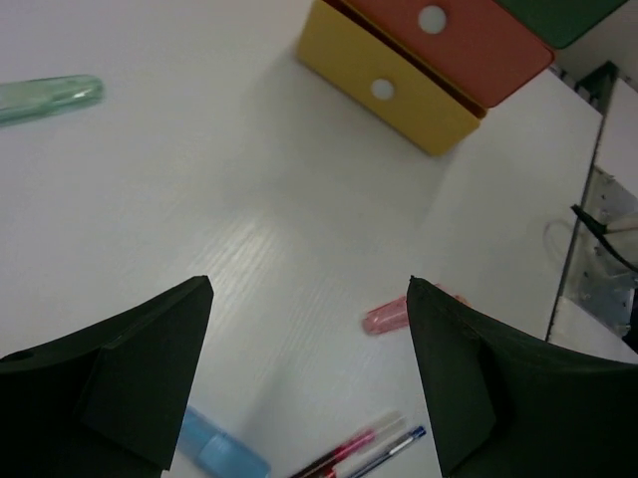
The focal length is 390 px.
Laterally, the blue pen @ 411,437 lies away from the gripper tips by 3 inches to the right.
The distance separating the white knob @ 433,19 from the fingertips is 10 inches.
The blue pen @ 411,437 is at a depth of 12 inches.
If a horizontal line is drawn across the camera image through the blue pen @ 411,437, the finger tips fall above it.
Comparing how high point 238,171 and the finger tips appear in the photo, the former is higher.
